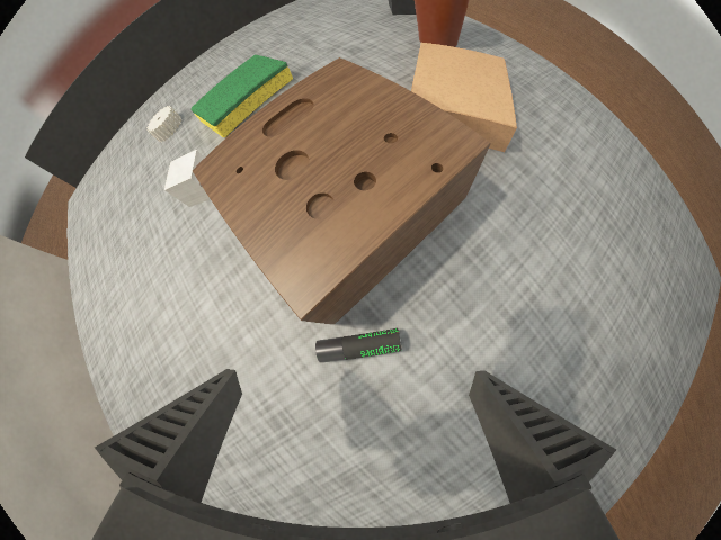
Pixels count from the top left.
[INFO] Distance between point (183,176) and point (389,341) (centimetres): 19.7
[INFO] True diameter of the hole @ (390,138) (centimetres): 0.7
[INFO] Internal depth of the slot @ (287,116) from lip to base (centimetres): 0.4
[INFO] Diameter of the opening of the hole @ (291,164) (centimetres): 1.9
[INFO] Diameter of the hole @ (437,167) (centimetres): 0.6
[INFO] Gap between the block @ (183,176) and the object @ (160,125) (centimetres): 10.7
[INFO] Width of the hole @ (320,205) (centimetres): 1.3
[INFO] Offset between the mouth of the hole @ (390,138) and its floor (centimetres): 0.3
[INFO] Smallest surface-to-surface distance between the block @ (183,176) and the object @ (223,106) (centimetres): 4.1
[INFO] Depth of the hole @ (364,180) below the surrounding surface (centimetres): 0.7
